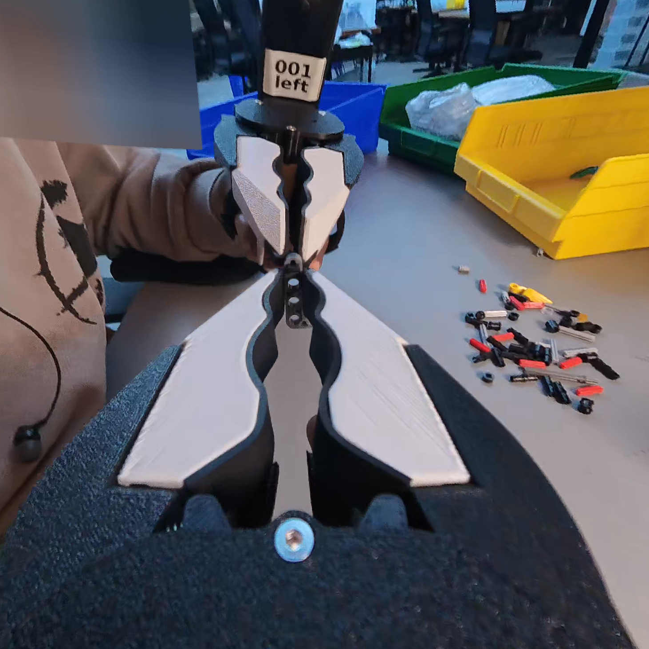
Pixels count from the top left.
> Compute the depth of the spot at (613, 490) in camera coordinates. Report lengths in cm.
Around 20.9 centimeters.
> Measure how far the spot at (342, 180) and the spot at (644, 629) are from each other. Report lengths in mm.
Around 242 millimeters.
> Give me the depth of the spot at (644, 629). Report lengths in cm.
Around 16.7 centimeters.
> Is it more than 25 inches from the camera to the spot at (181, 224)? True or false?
False.
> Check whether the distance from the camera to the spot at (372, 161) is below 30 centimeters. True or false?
False.
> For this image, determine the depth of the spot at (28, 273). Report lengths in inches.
Around 8.8 inches.
